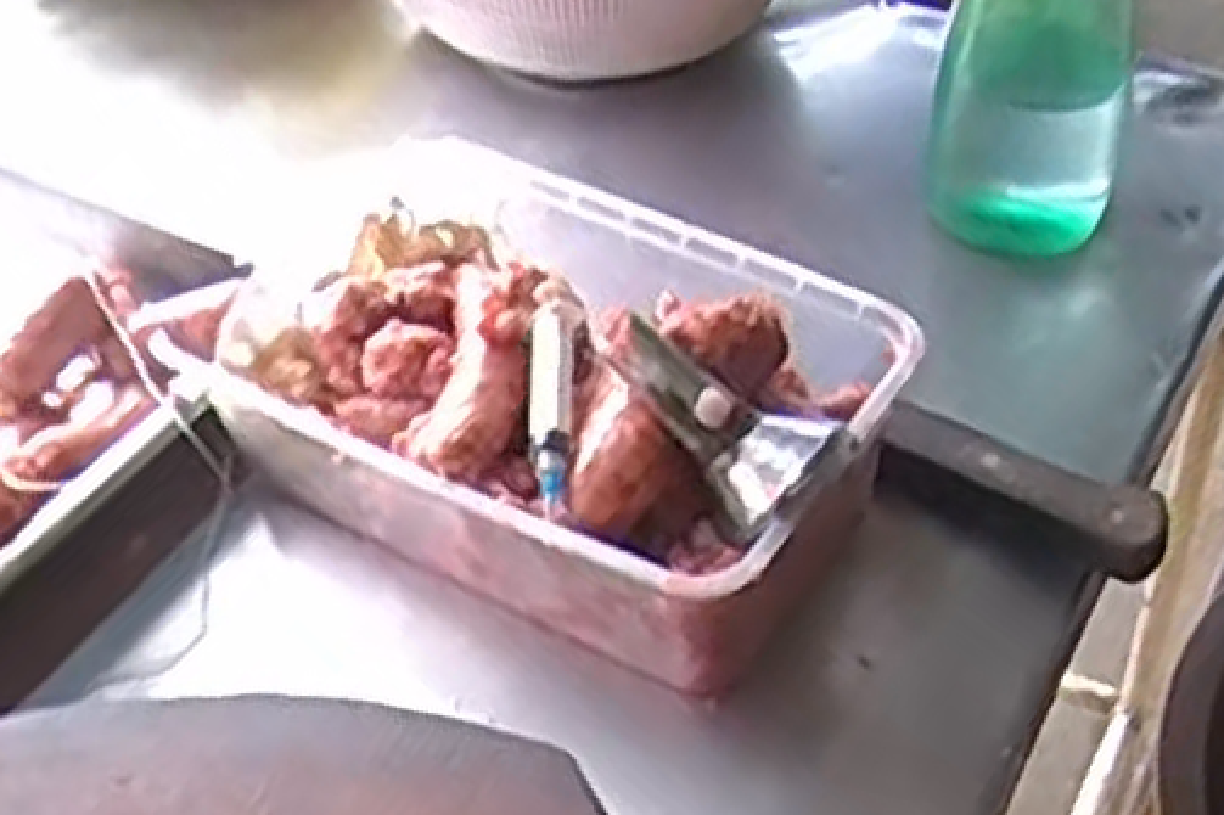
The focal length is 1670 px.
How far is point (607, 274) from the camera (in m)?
0.576
